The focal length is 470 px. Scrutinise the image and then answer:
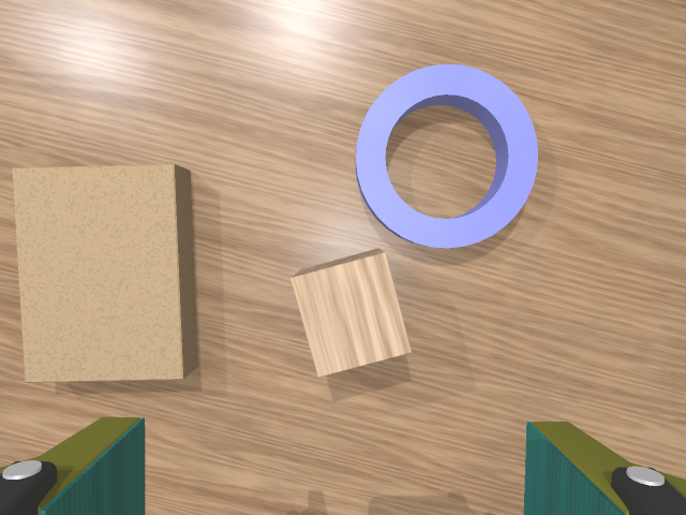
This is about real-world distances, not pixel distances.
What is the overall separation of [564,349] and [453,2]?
0.797 feet

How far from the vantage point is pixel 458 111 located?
0.314 m

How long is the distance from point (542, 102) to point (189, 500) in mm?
363

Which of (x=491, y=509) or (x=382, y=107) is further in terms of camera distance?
(x=491, y=509)

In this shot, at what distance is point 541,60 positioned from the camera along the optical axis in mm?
312

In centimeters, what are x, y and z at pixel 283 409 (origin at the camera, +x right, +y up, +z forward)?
(-4.1, -10.5, 32.6)

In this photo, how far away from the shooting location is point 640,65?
1.022 ft

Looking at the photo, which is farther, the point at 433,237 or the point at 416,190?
the point at 416,190

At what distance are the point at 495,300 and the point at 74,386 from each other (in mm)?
295

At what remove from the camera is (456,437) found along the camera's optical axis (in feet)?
1.071

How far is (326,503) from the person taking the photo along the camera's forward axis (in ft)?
1.081

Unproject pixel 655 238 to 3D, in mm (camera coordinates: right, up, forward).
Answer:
(210, 13, 318)

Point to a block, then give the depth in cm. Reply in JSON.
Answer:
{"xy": [351, 312], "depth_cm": 26.0}

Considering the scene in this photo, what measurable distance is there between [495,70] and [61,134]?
0.960ft

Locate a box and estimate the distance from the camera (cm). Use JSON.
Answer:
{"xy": [106, 273], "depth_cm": 29.0}

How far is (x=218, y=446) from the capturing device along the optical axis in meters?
0.328

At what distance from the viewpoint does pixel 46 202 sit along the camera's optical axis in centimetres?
28.8

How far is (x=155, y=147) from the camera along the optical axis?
31.7cm

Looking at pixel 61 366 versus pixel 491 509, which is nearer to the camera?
pixel 61 366
